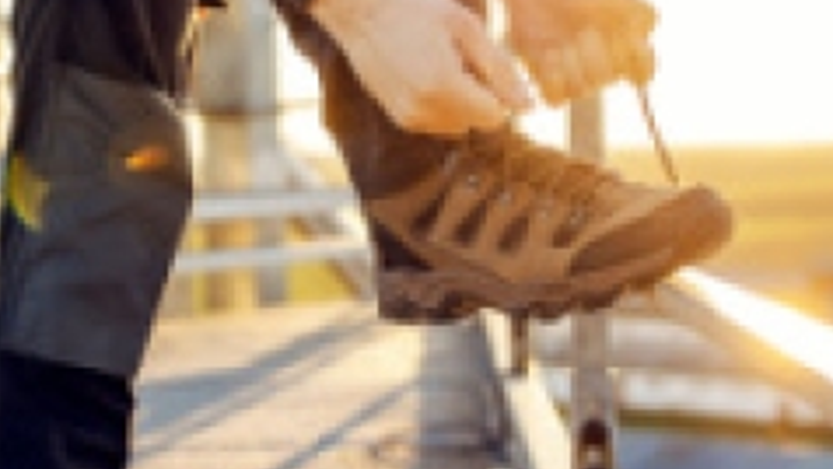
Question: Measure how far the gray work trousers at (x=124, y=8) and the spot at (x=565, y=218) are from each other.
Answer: 44 cm.

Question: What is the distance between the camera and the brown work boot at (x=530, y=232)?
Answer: 141 cm.

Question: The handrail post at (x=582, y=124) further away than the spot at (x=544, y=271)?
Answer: Yep.

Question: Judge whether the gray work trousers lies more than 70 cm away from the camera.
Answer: Yep.

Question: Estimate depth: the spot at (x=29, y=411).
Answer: 157 cm.

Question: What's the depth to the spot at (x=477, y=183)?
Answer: 145 cm.

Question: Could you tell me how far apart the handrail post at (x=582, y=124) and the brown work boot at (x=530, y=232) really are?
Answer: 52 cm.

